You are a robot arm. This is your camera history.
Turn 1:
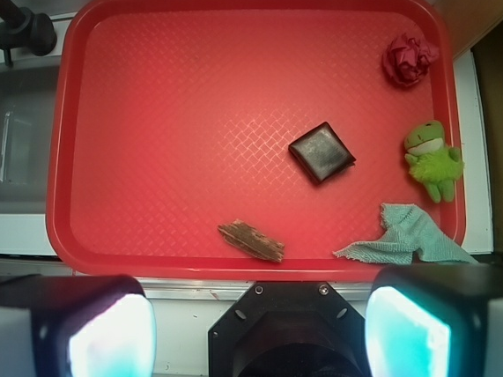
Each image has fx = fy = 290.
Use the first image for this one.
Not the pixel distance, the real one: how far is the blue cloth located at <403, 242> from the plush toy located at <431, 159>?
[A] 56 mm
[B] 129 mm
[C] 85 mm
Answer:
[C]
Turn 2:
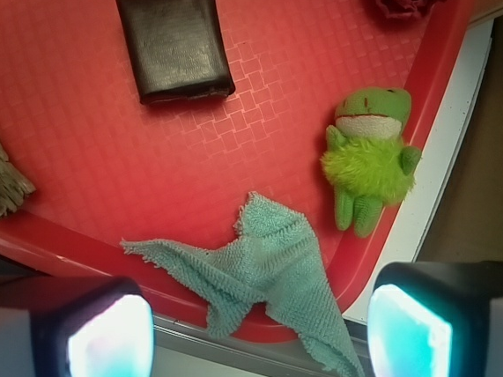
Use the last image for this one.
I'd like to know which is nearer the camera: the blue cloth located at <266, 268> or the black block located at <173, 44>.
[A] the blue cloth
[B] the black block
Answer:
[B]
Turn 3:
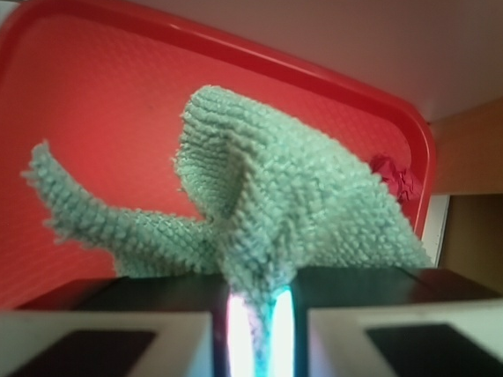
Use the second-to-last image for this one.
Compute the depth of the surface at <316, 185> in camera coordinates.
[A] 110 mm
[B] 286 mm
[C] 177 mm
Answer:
[C]
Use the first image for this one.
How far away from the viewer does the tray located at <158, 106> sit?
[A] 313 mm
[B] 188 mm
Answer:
[A]
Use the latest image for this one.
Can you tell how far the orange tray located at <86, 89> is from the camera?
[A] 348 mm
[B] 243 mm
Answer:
[B]
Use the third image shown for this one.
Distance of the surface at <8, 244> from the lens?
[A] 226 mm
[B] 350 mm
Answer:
[A]
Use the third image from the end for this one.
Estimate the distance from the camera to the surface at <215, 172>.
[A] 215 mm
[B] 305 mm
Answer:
[B]
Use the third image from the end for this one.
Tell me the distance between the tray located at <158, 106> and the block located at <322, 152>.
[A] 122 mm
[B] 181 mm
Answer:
[B]
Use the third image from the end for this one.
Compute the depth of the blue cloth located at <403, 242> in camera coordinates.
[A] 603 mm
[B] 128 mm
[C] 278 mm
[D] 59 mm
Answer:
[C]
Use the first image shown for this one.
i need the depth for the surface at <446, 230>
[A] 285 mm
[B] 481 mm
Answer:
[A]
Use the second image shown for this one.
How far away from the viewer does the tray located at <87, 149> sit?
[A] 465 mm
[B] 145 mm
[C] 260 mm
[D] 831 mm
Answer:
[B]
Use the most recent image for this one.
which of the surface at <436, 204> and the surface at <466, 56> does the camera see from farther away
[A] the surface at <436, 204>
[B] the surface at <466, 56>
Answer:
[A]
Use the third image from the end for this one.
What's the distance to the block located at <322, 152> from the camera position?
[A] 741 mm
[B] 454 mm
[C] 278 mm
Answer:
[C]
